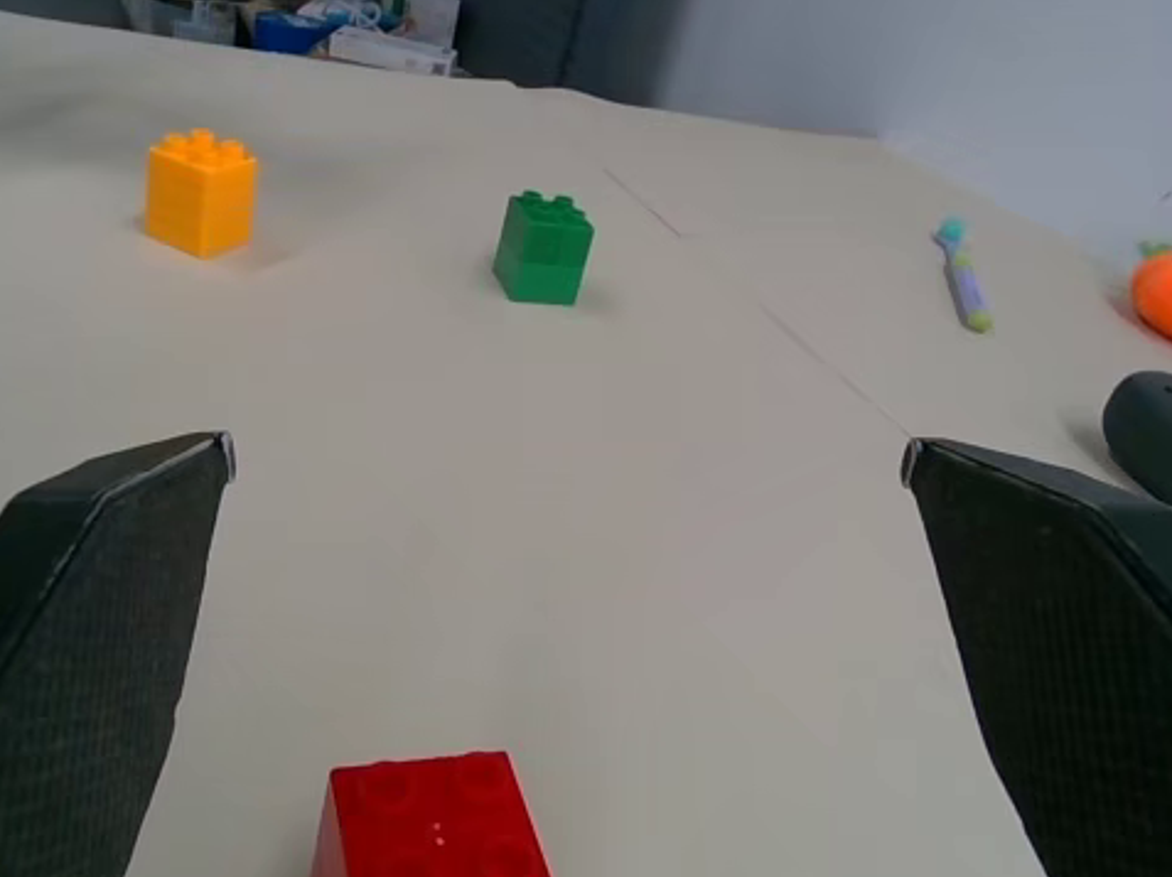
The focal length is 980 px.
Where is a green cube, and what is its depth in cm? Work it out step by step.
Position in the image: (544, 246)
Endpoints: (530, 302), (557, 195)
Span in the image = √((557 − 530)² + (302 − 195)²) = 110 px
Real span ≈ 4.8 cm
Distance from the camera = focal length × real span / span in the image = 980 × 4.8 / 110 = 42.8 cm
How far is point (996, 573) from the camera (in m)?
0.084
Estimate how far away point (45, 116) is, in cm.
46.8
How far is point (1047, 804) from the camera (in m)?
0.075
